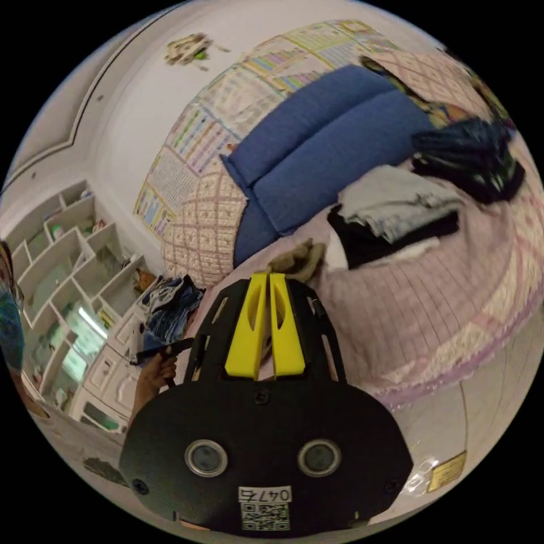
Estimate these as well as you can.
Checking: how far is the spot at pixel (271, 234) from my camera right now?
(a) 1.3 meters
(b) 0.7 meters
(a)
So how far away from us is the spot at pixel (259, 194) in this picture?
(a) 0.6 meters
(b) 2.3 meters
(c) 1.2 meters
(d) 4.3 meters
(c)
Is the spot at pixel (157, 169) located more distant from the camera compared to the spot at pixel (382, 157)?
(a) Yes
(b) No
(a)
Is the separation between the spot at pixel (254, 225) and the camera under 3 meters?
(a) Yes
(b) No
(a)
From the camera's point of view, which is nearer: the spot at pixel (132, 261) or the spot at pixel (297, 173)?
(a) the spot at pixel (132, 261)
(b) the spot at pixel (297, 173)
(b)
